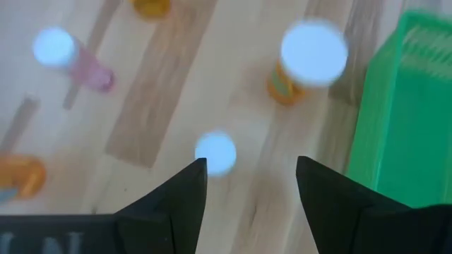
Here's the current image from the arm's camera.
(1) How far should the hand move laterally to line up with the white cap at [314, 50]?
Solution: right by 4.3 cm
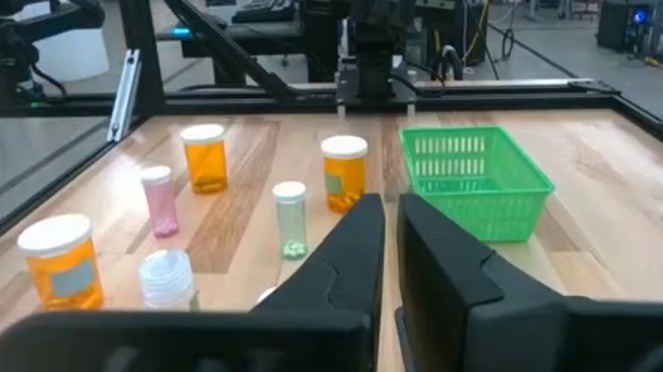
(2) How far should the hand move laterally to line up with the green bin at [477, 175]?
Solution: right by 13.6 cm
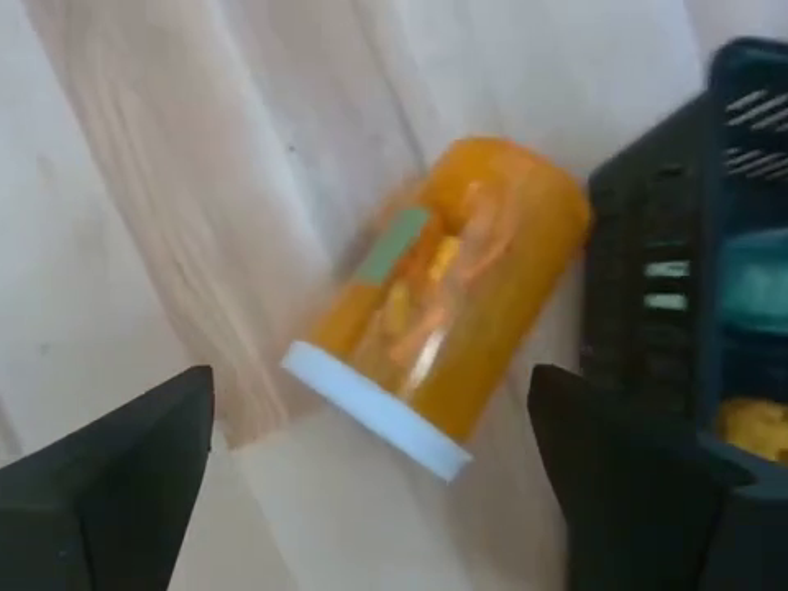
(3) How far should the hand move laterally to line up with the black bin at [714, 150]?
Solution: right by 6.2 cm
